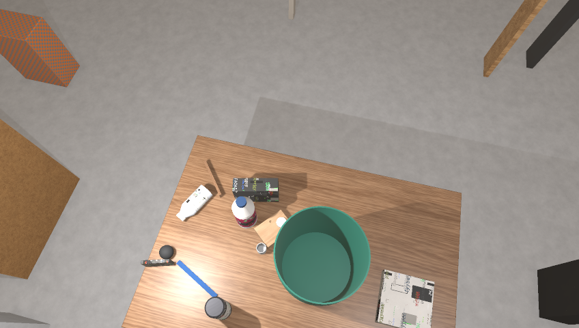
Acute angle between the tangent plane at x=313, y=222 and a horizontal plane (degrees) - 85°
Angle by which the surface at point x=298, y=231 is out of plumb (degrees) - 8°
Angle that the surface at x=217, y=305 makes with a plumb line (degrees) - 90°
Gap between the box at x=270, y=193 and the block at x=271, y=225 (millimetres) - 34 mm
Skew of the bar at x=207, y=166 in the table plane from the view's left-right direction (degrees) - 63°
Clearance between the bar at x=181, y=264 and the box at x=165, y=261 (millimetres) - 8 mm
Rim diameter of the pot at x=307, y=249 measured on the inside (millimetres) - 240 mm
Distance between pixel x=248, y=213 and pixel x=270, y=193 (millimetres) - 107 mm
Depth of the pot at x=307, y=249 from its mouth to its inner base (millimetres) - 204 mm
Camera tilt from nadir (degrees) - 25°
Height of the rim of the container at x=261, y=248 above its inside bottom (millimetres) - 27 mm
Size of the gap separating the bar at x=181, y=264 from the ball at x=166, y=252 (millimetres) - 24 mm
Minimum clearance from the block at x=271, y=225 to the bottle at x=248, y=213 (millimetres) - 14 mm
